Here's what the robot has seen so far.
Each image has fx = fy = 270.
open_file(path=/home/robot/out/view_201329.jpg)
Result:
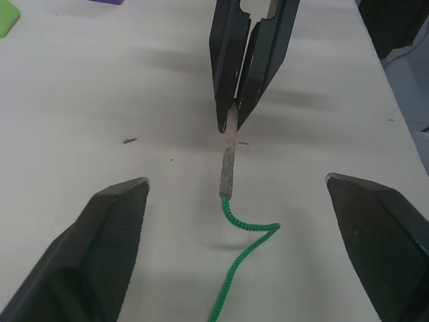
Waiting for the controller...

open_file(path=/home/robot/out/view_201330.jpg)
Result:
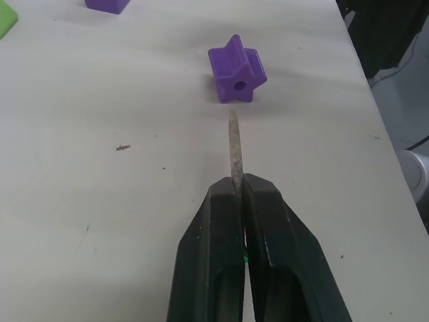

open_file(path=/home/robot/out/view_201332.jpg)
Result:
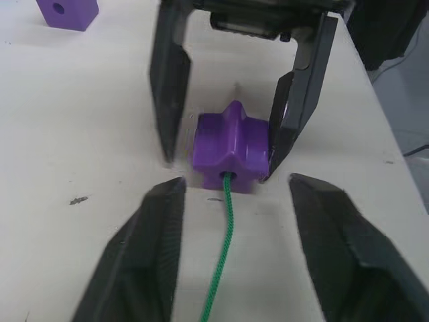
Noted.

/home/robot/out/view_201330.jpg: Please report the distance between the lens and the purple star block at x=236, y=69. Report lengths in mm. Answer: About 153 mm.
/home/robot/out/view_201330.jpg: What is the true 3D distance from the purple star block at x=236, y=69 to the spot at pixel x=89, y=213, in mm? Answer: About 108 mm.
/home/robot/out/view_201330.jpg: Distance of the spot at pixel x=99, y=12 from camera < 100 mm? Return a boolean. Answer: False
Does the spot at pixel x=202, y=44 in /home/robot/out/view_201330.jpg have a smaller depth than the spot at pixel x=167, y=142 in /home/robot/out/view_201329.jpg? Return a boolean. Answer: False
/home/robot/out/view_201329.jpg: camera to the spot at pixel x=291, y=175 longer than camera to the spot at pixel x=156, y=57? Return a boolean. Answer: False
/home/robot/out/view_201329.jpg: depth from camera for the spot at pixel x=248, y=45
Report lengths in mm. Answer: About 115 mm.
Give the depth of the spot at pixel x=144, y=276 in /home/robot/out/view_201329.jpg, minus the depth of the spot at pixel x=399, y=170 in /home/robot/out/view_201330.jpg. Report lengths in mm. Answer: -52 mm.
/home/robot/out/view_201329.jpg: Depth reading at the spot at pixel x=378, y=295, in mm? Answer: About 71 mm.
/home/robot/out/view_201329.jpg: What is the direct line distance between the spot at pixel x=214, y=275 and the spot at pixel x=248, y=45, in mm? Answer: About 97 mm.
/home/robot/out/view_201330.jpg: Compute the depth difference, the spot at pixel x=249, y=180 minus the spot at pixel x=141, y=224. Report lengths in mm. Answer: About -29 mm.
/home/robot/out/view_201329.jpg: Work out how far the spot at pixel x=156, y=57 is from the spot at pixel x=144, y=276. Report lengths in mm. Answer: About 136 mm.
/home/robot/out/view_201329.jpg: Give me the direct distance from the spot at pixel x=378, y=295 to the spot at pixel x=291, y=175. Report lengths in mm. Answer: About 67 mm.
